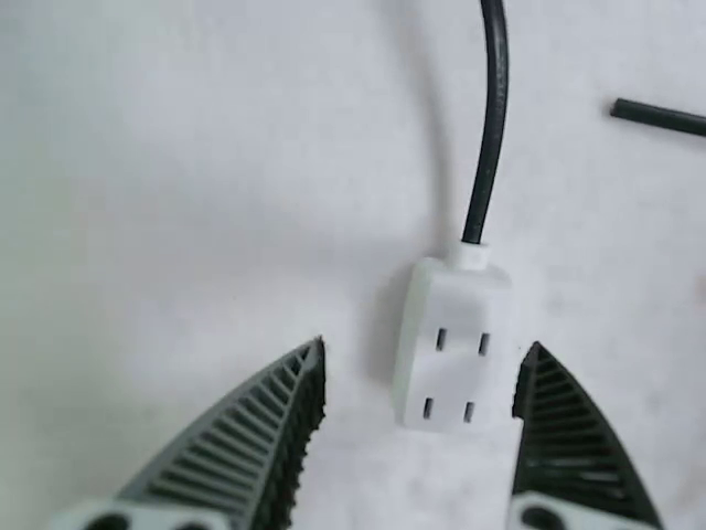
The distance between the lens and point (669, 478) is 16.5 cm.
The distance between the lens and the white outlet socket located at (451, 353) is 13.8 cm.
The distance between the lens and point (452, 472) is 16.9 cm.
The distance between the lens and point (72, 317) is 16.2 cm.
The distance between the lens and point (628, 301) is 15.0 cm.
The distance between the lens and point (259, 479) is 8.3 cm.
